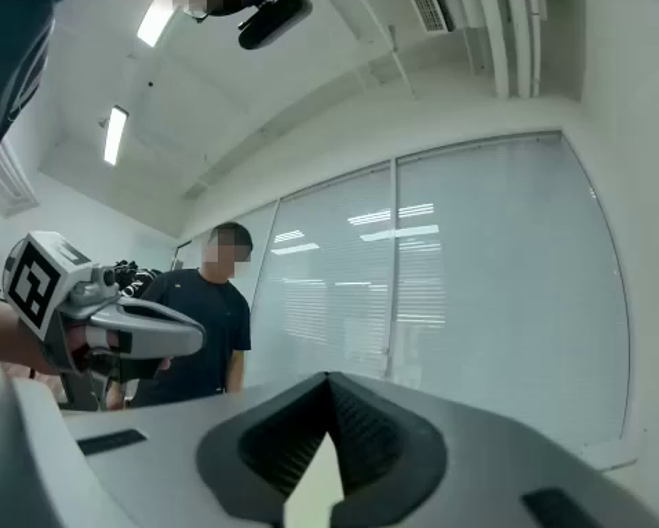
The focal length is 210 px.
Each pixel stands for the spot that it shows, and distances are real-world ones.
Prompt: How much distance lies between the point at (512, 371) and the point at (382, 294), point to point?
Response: The distance is about 2 ft.

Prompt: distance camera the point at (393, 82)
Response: It's 5 ft away.

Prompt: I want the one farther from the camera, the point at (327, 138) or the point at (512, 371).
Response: The point at (327, 138) is more distant.

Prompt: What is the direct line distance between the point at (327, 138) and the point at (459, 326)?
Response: 6 ft or so.

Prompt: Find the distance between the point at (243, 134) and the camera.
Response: Approximately 7 ft.

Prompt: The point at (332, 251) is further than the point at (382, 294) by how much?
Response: My estimate is 1 ft.

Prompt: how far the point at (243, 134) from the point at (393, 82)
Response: It comes to 6 ft.

